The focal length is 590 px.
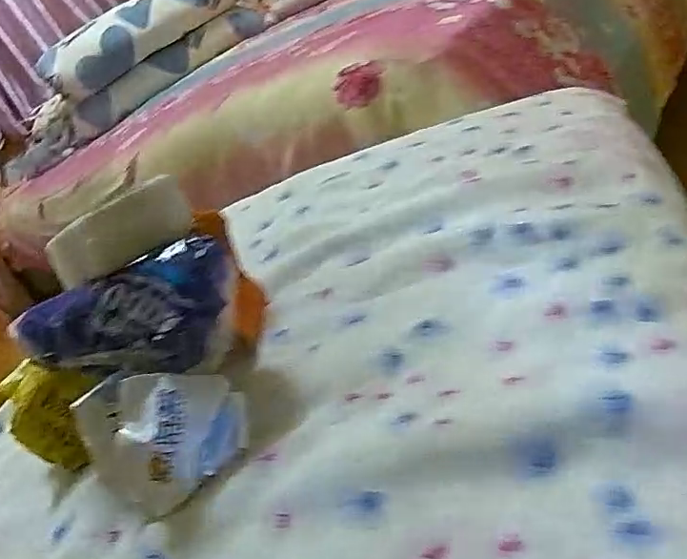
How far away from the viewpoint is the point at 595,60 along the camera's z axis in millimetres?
792

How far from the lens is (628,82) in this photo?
0.865m

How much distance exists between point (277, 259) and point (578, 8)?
0.768 meters

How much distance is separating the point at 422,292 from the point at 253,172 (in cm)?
60.5

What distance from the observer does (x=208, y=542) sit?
18.1 cm

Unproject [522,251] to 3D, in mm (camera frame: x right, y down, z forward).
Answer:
(71, -13, 229)

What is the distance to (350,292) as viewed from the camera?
26.2cm

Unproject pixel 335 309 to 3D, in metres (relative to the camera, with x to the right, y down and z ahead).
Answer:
(-0.003, 0.013, 0.256)

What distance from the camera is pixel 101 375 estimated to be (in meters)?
0.232

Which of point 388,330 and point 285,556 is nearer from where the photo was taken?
point 285,556

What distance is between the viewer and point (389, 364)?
0.692 feet

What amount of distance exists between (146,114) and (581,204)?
1332 mm

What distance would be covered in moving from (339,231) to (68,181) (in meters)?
1.247

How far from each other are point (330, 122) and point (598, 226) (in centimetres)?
49.8

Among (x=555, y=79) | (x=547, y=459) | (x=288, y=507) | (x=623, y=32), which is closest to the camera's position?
(x=547, y=459)

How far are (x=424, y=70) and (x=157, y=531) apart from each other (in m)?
0.554

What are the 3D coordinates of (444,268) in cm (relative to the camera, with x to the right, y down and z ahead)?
(4.2, -0.5, 24.3)

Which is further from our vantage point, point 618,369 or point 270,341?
point 270,341

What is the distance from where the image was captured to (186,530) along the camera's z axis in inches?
7.41

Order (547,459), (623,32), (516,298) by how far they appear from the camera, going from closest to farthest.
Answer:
(547,459) → (516,298) → (623,32)

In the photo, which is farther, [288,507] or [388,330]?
[388,330]

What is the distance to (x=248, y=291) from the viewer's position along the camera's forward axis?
289mm

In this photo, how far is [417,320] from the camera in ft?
0.737
